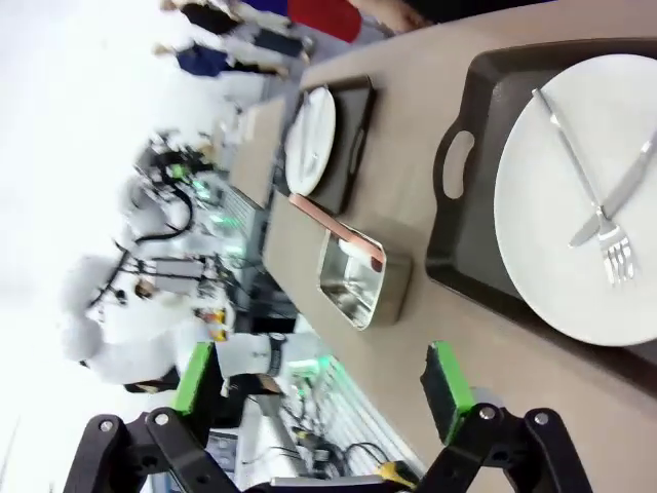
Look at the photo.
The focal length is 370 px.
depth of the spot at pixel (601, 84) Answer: 25.4 centimetres
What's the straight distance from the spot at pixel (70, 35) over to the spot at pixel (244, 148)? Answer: 305.0 centimetres
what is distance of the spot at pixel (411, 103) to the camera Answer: 53.8 centimetres
